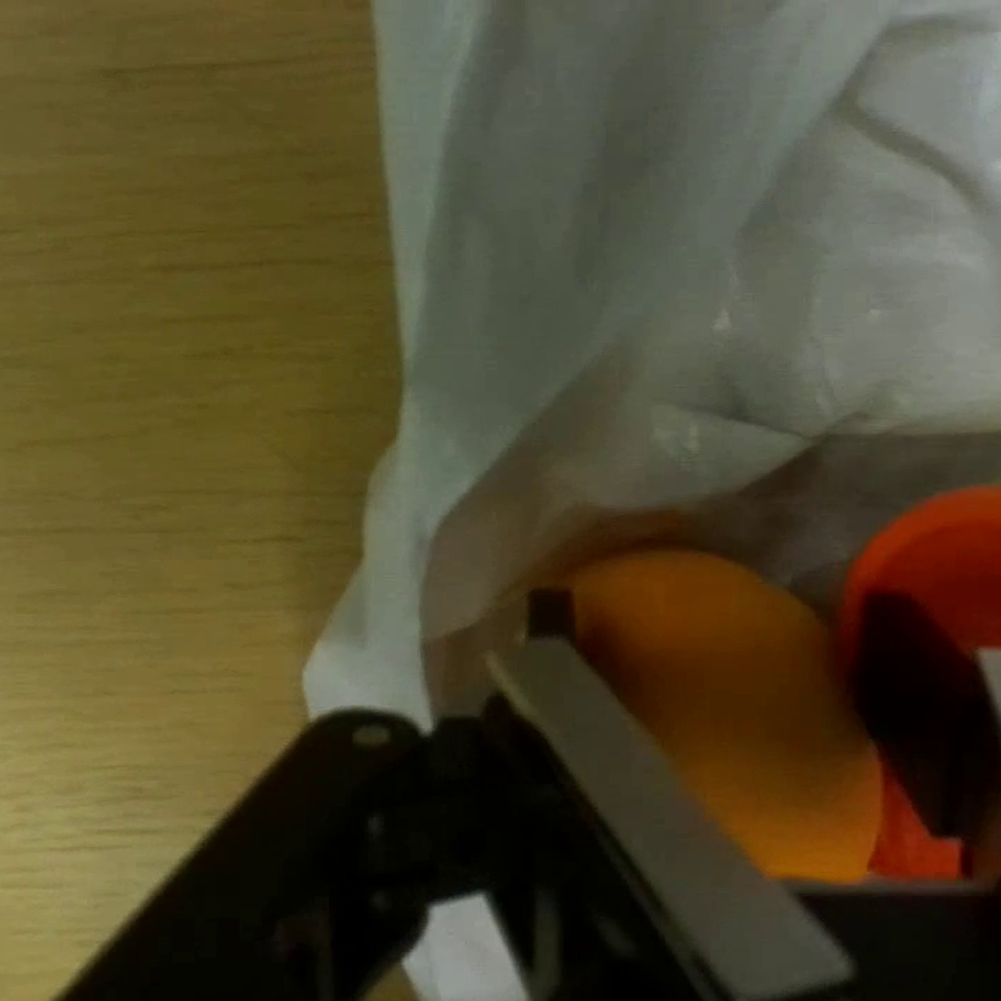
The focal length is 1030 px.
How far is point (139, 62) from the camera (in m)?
0.189
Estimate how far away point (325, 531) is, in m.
0.216
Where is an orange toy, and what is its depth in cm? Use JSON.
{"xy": [702, 641], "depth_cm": 15.8}
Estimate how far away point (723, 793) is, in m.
0.147
